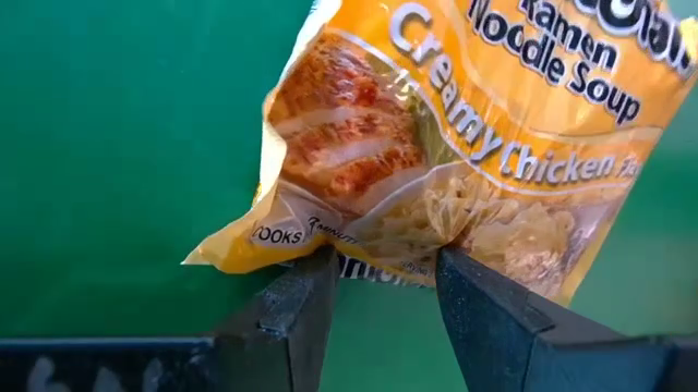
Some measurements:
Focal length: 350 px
- How far from point [313, 95] is point [111, 144]? (Unit: millimetres) Format: JSON
- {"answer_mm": 43}
- At what distance from the camera does point [111, 144] appear? (Unit: millimetres) Format: JSON
- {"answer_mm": 72}
- Estimate the camera's range to point [285, 215]. (Unit: millimetres) Format: JSON
- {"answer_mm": 79}
- Relative to point [313, 95], how far back does point [629, 139] sit? (Unit: millimetres) Format: JSON
- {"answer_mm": 23}
- From this vantage point, how far off is point [633, 302]? (Unit: millimetres) Format: JSON
- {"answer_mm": 156}
- How far does the camera sit from point [509, 130]? (Unit: millimetres) Format: JSON
- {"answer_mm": 92}
- How far is point [593, 54] from where the picture was taken? (Unit: millimetres) Format: JSON
- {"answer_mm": 94}
